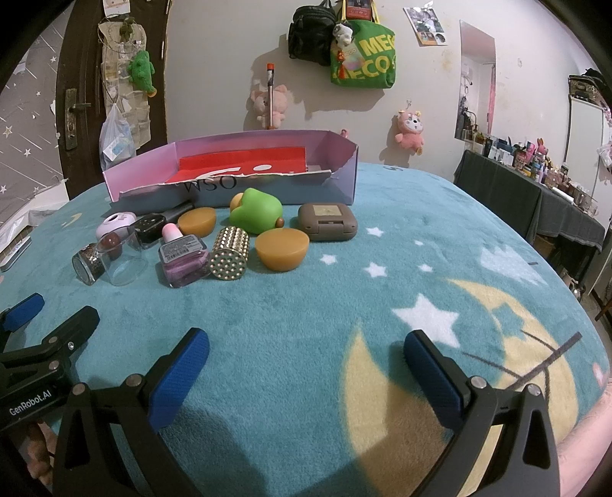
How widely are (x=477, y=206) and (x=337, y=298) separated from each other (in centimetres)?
32.7

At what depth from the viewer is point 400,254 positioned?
0.177 metres

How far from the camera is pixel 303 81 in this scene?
0.937 m

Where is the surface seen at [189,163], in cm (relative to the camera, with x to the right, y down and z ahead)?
(-23.1, -20.1, 39.1)

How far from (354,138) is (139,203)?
118.3 centimetres

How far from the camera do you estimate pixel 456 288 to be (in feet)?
0.469

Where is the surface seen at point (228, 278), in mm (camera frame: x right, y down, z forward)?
(-51, 9, 148)

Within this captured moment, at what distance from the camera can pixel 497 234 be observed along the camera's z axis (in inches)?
8.65

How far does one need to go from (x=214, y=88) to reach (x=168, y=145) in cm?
98.7

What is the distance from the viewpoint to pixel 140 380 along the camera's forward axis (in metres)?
0.060

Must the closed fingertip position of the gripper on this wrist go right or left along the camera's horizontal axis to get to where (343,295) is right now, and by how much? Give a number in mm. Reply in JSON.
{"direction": "right", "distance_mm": 21}

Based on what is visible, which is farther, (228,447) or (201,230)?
(201,230)

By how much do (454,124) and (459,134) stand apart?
70 mm

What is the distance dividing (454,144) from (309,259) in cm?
145.6

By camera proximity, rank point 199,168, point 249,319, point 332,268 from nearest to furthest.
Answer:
point 249,319 → point 332,268 → point 199,168

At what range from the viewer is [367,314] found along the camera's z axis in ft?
0.417

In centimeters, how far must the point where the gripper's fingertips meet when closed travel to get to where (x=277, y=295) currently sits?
2.8

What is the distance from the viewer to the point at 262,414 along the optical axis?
0.268 ft

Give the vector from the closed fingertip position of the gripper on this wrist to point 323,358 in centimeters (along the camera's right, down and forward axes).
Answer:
(0.7, 0.8, -2.4)

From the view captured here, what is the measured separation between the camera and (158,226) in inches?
7.22

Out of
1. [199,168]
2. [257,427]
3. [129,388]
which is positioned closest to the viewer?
[129,388]

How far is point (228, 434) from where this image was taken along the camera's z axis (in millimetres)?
73

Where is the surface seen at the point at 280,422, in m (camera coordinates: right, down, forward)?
(-0.011, 0.063, 0.079)

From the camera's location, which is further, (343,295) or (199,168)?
(199,168)

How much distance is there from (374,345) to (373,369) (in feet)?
0.046

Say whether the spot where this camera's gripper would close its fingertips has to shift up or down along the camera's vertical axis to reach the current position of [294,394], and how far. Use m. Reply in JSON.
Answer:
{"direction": "down", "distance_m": 0.019}
